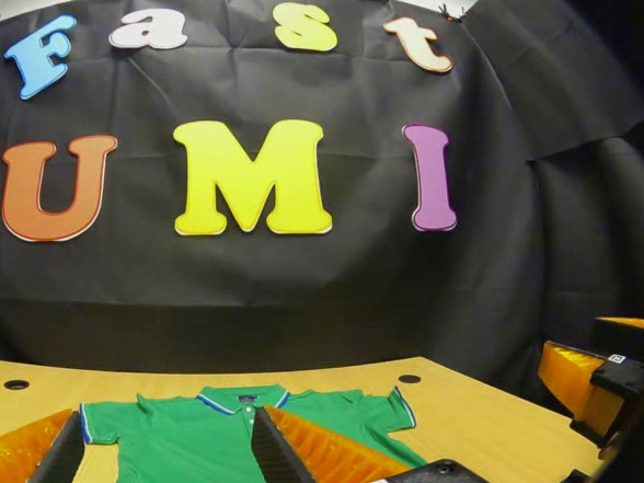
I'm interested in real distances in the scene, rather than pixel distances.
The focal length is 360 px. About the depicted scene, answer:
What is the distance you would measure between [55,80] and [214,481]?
3.466 ft

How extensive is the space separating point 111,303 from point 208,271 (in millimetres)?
225

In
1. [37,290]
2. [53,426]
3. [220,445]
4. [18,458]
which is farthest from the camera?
[37,290]

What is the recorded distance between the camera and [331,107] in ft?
2.752

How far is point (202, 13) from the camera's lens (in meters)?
0.815

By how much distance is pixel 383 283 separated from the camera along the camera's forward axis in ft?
2.651

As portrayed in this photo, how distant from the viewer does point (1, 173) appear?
57.4 centimetres

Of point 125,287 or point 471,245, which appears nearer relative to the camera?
point 125,287

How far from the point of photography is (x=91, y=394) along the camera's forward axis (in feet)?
1.569

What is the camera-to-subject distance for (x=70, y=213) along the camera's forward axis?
24.46 inches

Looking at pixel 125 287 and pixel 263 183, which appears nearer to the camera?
pixel 125 287

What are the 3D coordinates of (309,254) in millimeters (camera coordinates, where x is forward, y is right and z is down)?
(758, -27, 32)

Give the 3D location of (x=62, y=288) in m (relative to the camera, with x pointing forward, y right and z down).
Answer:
(0.585, -0.538, 0.110)

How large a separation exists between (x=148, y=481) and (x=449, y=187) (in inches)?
35.80

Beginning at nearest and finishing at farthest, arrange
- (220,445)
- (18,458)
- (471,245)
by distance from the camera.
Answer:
(18,458)
(220,445)
(471,245)

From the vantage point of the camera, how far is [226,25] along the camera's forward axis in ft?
2.694

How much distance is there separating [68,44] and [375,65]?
878mm

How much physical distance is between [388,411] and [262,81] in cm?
85.4

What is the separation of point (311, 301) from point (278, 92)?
22.52 inches

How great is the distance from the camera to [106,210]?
2.149ft

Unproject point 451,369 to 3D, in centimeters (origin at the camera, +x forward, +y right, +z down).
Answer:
(82.3, 37.0, 34.3)

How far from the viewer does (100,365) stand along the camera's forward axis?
616 mm

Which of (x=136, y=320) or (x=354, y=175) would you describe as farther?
(x=354, y=175)
